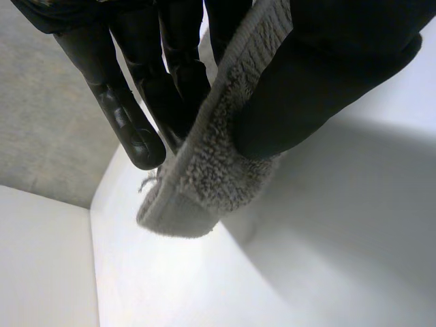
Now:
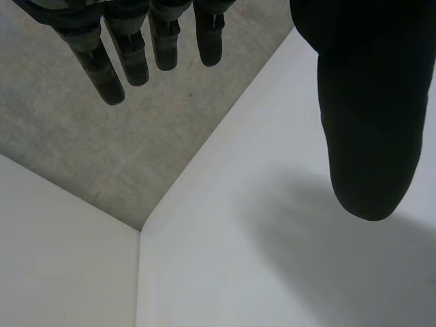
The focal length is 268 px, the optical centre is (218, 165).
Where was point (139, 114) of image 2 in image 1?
[60, 93]
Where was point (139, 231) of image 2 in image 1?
[88, 208]
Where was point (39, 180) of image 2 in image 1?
out of view
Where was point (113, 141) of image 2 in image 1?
[38, 125]
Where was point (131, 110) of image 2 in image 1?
[49, 89]
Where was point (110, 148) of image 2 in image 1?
[36, 133]
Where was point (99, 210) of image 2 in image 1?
[40, 196]
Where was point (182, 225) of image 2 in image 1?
[124, 191]
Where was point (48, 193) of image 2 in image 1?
out of view
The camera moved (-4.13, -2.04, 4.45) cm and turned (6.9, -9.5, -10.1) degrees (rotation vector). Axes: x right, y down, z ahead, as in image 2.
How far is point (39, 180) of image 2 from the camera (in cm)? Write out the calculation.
Same point in image 1: out of view, so can't triangulate
Depth ≈ 58.9 cm
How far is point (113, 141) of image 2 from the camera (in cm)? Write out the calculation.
Same point in image 1: (38, 125)
Lens distortion: small
Without the rotation = (38, 125) rotated by (-6.9, 9.5, 10.1) degrees = (104, 135)
Parallax in x = 104 - 113 = -9 px, too small to triangulate
Depth ≈ 62.9 cm
